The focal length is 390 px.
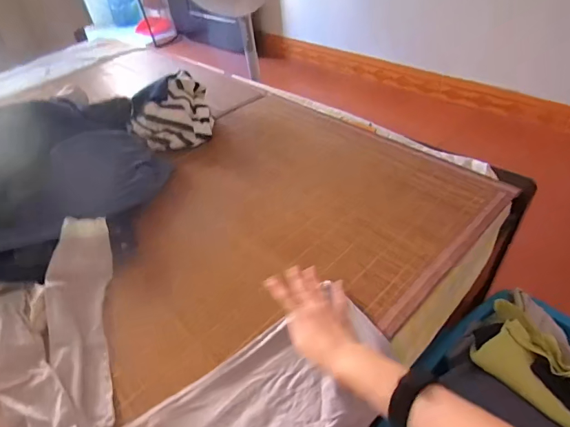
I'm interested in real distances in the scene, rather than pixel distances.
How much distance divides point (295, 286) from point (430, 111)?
60.76 inches

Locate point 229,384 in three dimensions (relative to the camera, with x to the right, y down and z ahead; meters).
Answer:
(-0.074, 0.229, 0.520)

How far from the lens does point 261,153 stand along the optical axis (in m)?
0.90

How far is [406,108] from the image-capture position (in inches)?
76.32

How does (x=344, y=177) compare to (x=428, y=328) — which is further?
(x=344, y=177)

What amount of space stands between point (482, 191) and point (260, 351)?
52.0cm

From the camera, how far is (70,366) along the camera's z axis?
22.01 inches

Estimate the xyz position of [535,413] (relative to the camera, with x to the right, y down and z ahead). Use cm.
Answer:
(37.2, 29.7, 57.6)

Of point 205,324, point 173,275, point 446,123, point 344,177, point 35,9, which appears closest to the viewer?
point 205,324

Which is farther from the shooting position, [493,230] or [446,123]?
[446,123]

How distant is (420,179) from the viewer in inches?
31.22

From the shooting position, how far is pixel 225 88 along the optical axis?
115.8 cm

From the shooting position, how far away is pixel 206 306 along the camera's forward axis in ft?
2.09

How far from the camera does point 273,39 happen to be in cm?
232.6

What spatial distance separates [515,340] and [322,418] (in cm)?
35.2

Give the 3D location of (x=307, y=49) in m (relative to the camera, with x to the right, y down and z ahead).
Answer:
(0.130, -0.947, 2.249)

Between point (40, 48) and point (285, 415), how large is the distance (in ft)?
8.53

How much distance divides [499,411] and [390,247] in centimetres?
29.9

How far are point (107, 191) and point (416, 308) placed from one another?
58.8cm

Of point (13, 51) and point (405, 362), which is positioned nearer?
point (405, 362)

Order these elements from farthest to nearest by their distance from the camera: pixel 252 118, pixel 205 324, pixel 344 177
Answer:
pixel 252 118
pixel 344 177
pixel 205 324

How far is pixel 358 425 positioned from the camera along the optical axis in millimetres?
493

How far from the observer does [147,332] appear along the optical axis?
23.90 inches
